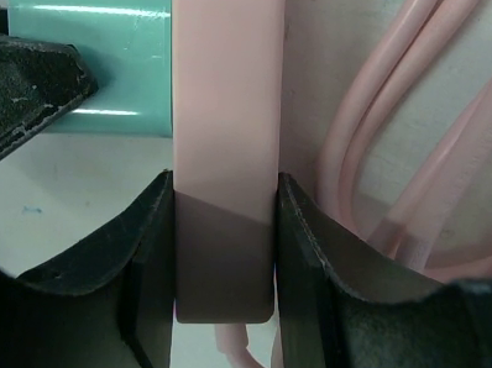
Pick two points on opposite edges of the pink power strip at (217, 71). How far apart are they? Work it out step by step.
Actual size ~ 2.7 cm
Edge pixels: (174, 71), (281, 73)
Size in the image = sqrt((281 - 174)**2 + (73 - 71)**2) = 107 px
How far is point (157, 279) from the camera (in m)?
0.10
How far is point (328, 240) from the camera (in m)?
0.09
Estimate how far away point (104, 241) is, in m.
0.09
